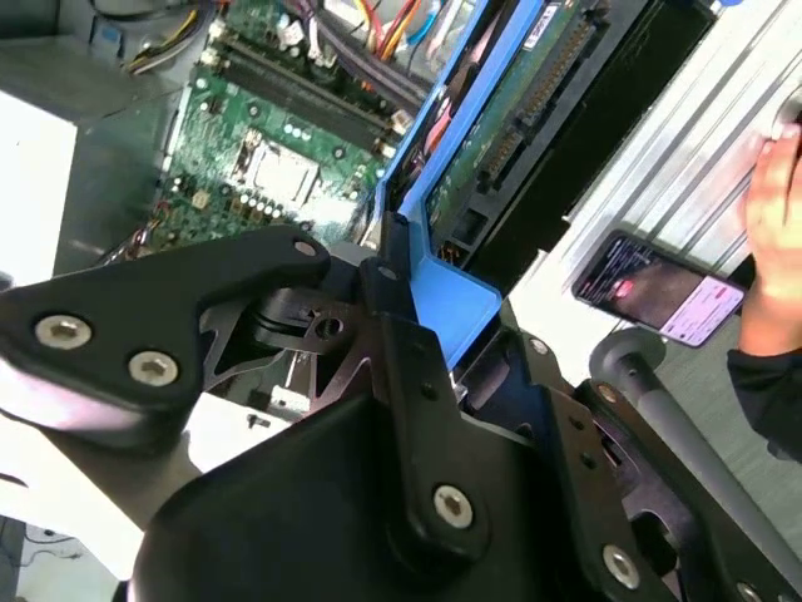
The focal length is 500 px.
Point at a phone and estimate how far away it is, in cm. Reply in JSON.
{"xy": [630, 281], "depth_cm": 47.7}
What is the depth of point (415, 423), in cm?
7.5
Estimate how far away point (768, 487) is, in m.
1.838
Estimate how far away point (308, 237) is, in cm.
11.5
